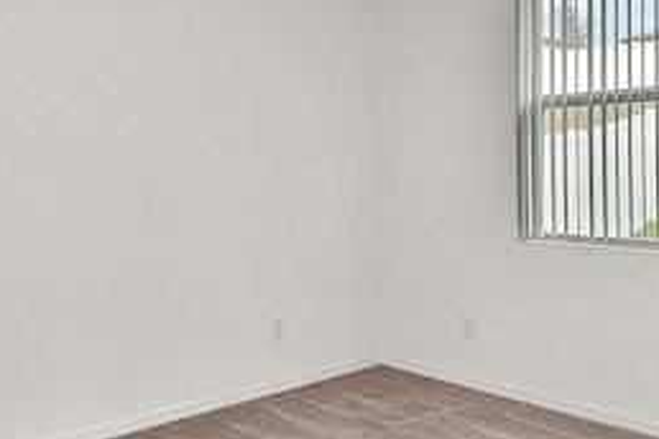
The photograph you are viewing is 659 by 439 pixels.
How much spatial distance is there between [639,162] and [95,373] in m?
2.69

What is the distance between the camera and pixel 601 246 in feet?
12.5

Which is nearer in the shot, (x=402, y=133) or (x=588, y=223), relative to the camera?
(x=588, y=223)

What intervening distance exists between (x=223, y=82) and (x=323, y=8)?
86 centimetres

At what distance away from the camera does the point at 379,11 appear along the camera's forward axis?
480 cm

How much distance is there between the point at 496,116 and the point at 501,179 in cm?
35

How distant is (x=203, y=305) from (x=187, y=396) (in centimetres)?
45

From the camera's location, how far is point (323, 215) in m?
4.58

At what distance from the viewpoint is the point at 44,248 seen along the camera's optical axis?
347 centimetres

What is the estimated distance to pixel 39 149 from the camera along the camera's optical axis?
11.3ft

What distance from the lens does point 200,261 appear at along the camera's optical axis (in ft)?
13.2

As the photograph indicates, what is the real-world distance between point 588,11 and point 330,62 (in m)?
1.49

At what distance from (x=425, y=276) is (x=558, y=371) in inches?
38.4

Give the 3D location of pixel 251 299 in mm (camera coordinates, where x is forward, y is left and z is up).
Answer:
(4252, 413, -420)

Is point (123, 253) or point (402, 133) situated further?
point (402, 133)

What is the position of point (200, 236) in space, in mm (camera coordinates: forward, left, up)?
(4012, 650, -76)

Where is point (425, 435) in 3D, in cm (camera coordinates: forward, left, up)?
(364, -44, -97)

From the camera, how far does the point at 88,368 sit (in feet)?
11.9

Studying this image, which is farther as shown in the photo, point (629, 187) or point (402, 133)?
point (402, 133)

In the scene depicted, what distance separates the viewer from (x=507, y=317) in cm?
422

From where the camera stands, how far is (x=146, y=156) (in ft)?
12.4
